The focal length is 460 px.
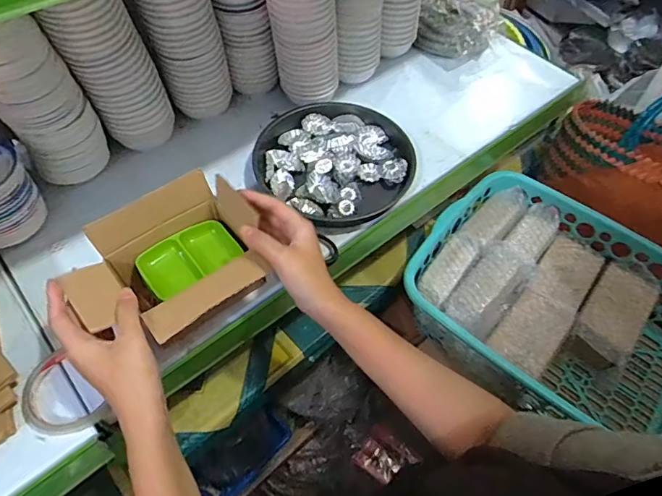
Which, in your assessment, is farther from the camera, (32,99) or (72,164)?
(72,164)

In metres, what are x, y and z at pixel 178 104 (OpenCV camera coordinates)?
(-0.218, -0.207, 0.682)

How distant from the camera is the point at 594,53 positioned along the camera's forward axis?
76.71 inches

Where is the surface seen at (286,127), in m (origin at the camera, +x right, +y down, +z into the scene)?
(-0.064, -0.177, 0.685)

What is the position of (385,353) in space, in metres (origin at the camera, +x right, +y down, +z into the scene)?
(0.055, 0.105, 0.456)

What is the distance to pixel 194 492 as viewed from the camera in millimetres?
400

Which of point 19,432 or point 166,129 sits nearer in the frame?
point 19,432

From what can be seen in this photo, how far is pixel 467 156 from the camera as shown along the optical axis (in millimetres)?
674

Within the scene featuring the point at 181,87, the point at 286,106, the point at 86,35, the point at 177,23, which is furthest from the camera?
the point at 286,106

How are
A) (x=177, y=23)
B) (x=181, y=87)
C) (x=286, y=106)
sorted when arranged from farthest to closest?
(x=286, y=106), (x=181, y=87), (x=177, y=23)

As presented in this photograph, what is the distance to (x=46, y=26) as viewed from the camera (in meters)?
0.506

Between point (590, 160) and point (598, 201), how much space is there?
0.093 meters

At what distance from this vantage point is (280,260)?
1.447 feet

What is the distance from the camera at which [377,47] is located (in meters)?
0.739

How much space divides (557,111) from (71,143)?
0.819m

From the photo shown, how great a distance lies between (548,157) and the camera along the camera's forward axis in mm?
815

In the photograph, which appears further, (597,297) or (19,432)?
(597,297)

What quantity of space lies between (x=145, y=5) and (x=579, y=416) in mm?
714

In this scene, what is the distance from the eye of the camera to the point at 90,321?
433 mm

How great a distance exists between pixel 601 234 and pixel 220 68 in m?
0.640

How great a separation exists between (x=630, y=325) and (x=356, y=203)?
1.478 feet

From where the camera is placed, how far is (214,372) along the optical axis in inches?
24.89

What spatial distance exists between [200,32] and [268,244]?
347 millimetres
